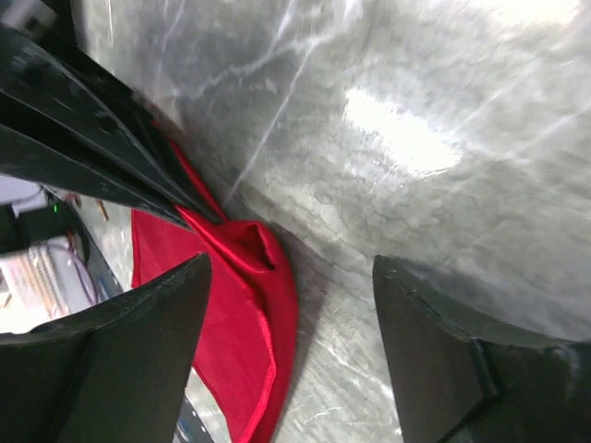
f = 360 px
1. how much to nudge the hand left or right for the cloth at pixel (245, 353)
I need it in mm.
36 mm to the left
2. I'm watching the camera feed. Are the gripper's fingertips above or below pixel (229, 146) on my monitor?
below
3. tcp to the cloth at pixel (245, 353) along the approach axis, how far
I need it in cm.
~1.2 cm
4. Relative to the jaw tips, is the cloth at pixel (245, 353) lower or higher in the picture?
lower
